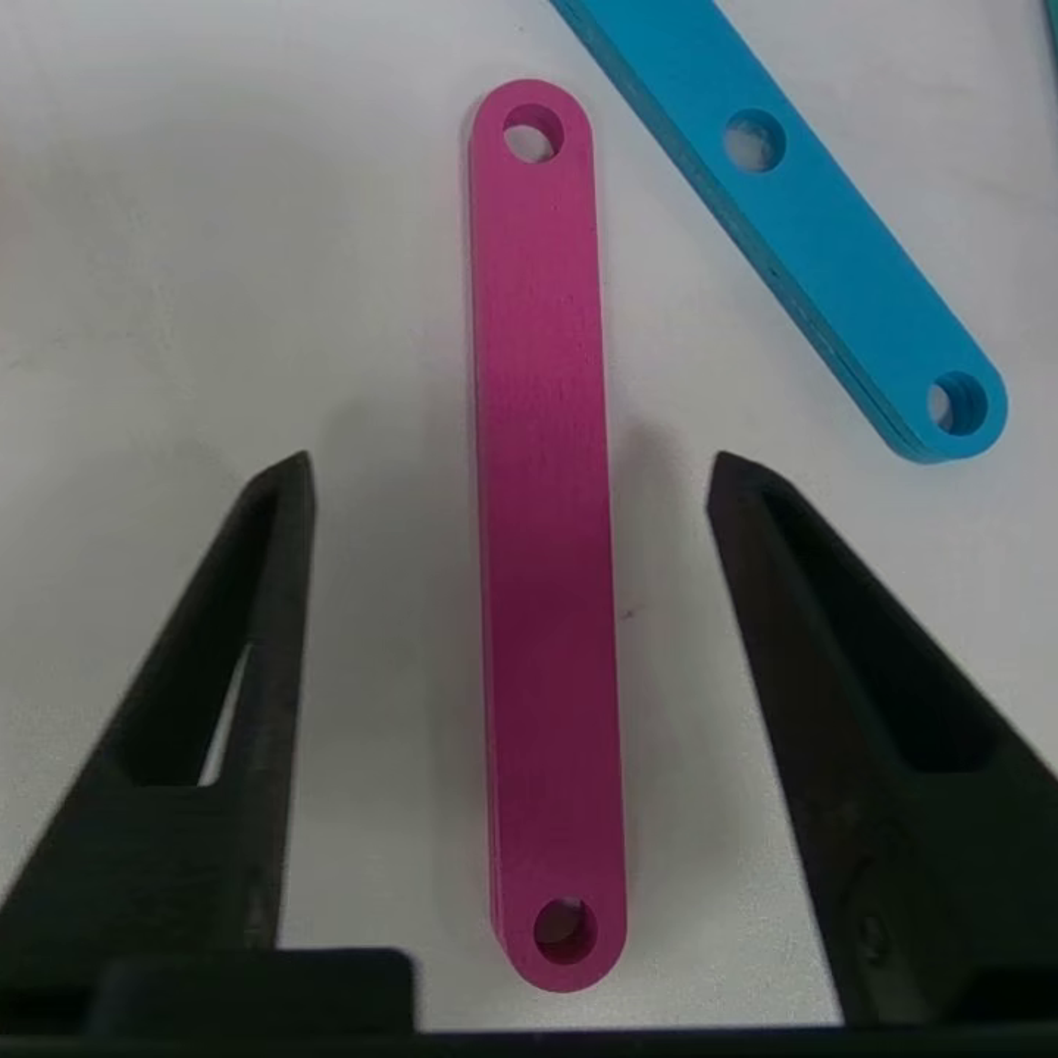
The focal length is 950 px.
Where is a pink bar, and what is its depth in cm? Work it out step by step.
Position in the image: (550, 656)
Edge pixels: (529, 81), (562, 991)
Apparent size = √((562 − 529)² + (991 − 81)²) = 911 px
Real size ≈ 12.7 cm
Depth = focal length × real size / apparent size = 950 × 12.7 / 911 = 13.2 cm
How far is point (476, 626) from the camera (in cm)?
13.6
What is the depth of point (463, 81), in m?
0.14
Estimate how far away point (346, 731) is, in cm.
13.2
